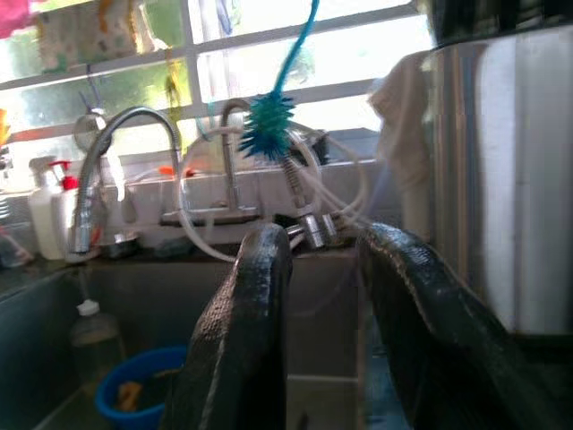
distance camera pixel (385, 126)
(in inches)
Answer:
21.0 inches
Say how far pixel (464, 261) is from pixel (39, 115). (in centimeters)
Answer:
83.2 centimeters
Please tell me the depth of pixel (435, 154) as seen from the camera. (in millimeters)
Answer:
310 millimeters
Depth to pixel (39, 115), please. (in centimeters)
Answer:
74.3 centimeters
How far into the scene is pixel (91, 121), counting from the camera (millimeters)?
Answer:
675 millimeters
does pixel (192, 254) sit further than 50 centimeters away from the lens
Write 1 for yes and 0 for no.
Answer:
1
